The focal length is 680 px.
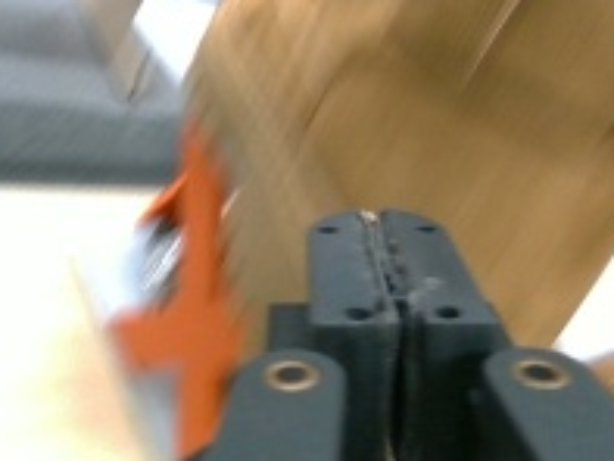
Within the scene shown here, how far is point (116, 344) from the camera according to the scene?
1.250 feet

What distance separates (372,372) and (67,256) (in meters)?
0.389

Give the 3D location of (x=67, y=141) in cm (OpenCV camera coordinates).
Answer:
(-54.1, -20.1, 153.2)

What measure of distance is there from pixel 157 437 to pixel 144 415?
1.5cm

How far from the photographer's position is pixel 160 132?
5.603ft

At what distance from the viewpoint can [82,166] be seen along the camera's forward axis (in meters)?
1.491

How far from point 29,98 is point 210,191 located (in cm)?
147.3

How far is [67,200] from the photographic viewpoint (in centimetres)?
47.2

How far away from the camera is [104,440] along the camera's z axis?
1.149ft

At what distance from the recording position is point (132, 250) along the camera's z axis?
17.50 inches

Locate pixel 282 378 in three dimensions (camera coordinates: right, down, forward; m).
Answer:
(-0.003, 0.016, 0.072)

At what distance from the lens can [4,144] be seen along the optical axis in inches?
56.74

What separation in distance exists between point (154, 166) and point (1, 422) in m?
1.304

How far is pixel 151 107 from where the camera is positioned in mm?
1779

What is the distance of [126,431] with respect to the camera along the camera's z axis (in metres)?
0.360

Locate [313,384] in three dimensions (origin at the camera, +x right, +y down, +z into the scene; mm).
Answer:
(1, 16, 69)

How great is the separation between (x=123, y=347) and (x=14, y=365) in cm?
5.6
